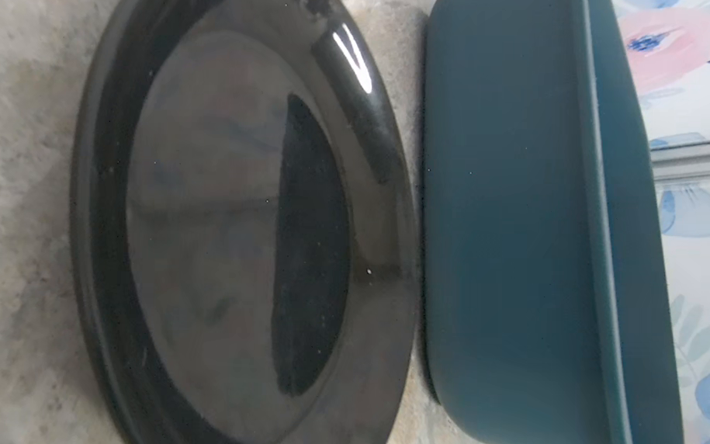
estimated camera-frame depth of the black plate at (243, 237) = 14.2 centimeters
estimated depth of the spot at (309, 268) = 17.0 centimeters
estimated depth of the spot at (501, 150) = 24.4 centimeters
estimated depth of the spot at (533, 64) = 24.4 centimeters
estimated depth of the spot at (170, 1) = 10.1 centimeters
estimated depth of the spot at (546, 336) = 22.0 centimeters
